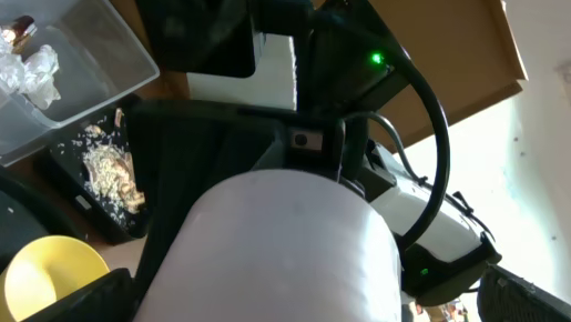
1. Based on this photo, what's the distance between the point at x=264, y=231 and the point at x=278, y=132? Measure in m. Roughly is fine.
Approximately 0.07 metres.
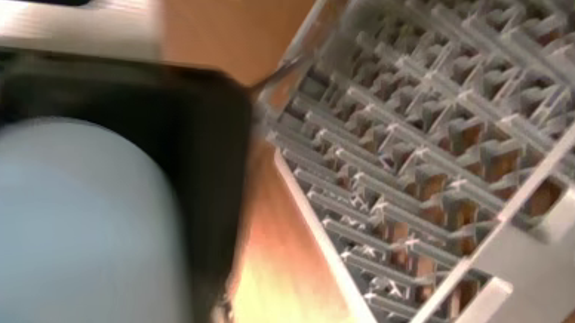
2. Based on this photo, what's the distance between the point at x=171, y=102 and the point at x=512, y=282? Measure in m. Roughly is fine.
Approximately 0.26 metres.
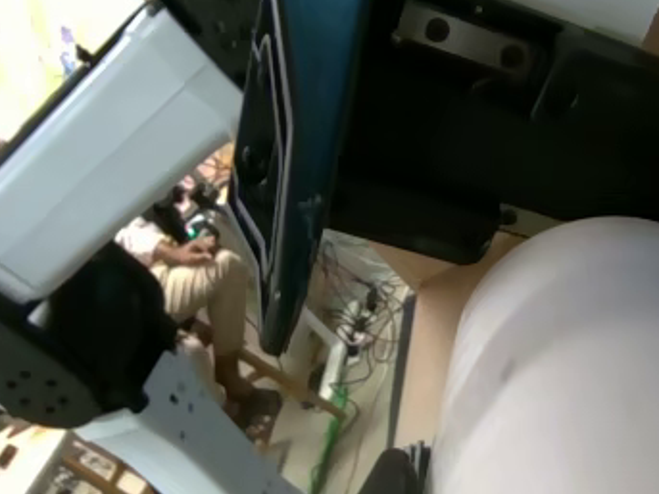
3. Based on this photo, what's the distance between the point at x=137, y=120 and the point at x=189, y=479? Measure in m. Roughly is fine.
Approximately 0.25 metres.
